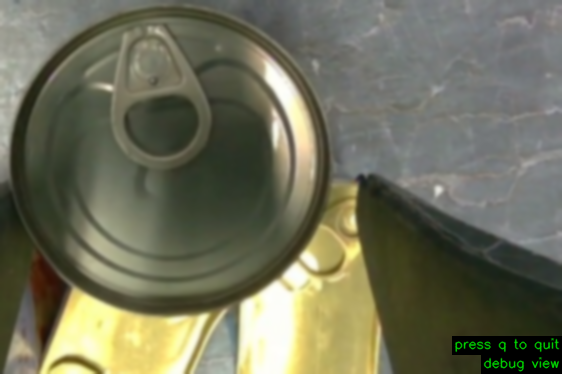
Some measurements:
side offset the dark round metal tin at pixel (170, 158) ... 0.6cm left
